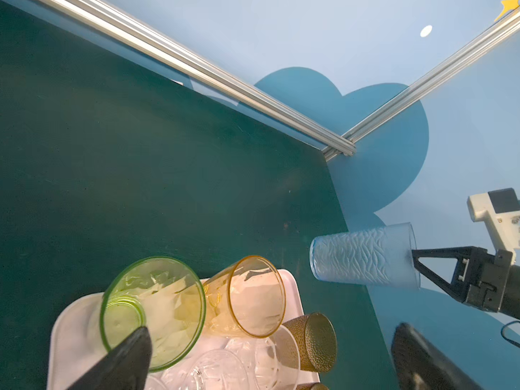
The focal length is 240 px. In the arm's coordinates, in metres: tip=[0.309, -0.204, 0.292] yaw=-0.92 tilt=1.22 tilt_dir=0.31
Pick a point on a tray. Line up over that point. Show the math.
Tray: at (75, 351)
Where the gripper would land: (102, 356)
Error right in the image ≈ -0.026 m
Error up in the image ≈ 0.002 m
Image right, in the arm's axes = (cos(yaw), sin(yaw)) = (cos(-0.92), sin(-0.92)) = (0.606, -0.796)
Image up, in the arm's axes = (-sin(yaw), cos(yaw)) = (0.796, 0.606)
Move = error right × image right + error up × image up = -0.026 × (0.606, -0.796) + 0.002 × (0.796, 0.606) = (-0.014, 0.022) m
Target = tip + move = (0.309, -0.204) + (-0.014, 0.022) = (0.295, -0.182) m
Distance to move = √((-0.014)² + 0.022²) = 0.026 m
Lined up already (within 0.02 m)? 0.026 ≥ 0.02, so no
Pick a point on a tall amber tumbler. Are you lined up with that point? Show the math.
Tall amber tumbler: at (245, 290)
Where the gripper would land: (102, 356)
Error right in the image ≈ 0.105 m
Error up in the image ≈ 0.061 m
Image right, in the arm's axes = (cos(yaw), sin(yaw)) = (cos(-0.92), sin(-0.92)) = (0.606, -0.796)
Image up, in the arm's axes = (-sin(yaw), cos(yaw)) = (0.796, 0.606)
Move = error right × image right + error up × image up = 0.105 × (0.606, -0.796) + 0.061 × (0.796, 0.606) = (0.112, -0.047) m
Target = tip + move = (0.309, -0.204) + (0.112, -0.047) = (0.421, -0.251) m
Distance to move = √(0.112² + (-0.047)²) = 0.121 m
Lined up (within 0.02 m)? 0.121 ≥ 0.02, so no
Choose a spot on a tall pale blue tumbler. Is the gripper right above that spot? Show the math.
Tall pale blue tumbler: at (368, 256)
Where the gripper would land: (102, 356)
Error right in the image ≈ 0.254 m
Error up in the image ≈ 0.112 m
Image right, in the arm's axes = (cos(yaw), sin(yaw)) = (cos(-0.92), sin(-0.92)) = (0.606, -0.796)
Image up, in the arm's axes = (-sin(yaw), cos(yaw)) = (0.796, 0.606)
Move = error right × image right + error up × image up = 0.254 × (0.606, -0.796) + 0.112 × (0.796, 0.606) = (0.243, -0.134) m
Target = tip + move = (0.309, -0.204) + (0.243, -0.134) = (0.552, -0.338) m
Distance to move = √(0.243² + (-0.134)²) = 0.277 m
Lined up (within 0.02 m)? 0.277 ≥ 0.02, so no
